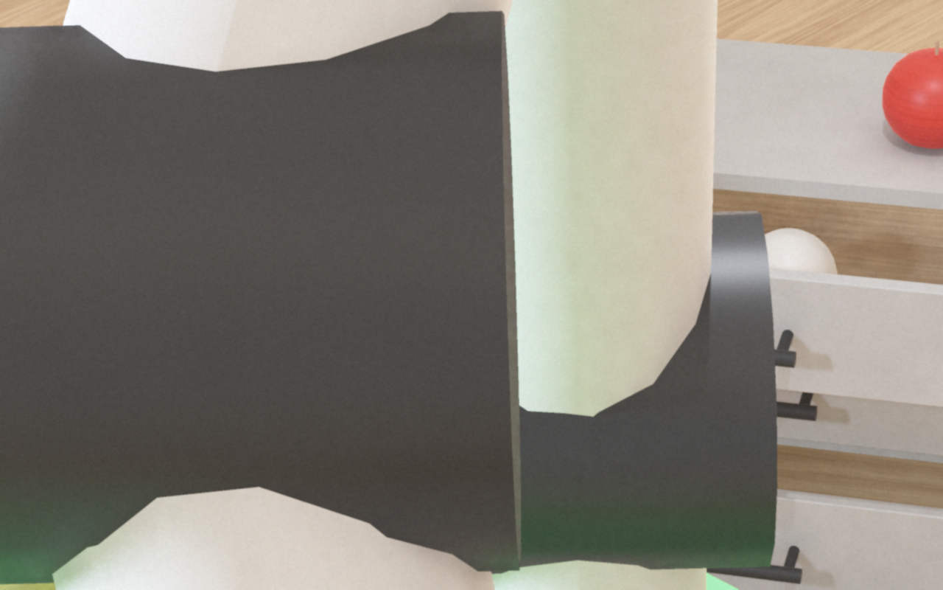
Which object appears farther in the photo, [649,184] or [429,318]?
[649,184]

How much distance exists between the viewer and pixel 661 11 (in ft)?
1.74

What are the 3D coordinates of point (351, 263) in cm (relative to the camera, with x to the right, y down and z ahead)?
(-1.6, -0.4, 36.8)

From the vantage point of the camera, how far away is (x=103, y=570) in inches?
15.17

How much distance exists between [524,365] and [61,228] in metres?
0.23

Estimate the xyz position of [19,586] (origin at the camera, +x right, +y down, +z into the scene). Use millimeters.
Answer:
(-127, 82, 794)

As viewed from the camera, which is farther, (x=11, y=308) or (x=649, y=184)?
(x=649, y=184)

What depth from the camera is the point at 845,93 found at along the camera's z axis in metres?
2.04

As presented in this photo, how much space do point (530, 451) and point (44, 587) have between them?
0.794ft

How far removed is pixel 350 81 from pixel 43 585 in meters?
0.45

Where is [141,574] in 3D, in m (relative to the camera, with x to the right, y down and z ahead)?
(-0.045, 0.038, 0.382)

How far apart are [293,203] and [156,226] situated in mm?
18

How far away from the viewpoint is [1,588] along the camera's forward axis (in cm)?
79.3

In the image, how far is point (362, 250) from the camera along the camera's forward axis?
0.37 meters

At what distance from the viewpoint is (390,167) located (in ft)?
1.21

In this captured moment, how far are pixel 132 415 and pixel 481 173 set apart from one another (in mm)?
56

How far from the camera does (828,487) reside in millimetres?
2146

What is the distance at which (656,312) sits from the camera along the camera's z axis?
0.58 m

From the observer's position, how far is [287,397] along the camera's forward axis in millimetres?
370

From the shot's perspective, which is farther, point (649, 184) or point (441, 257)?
point (649, 184)

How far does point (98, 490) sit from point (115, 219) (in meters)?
0.04
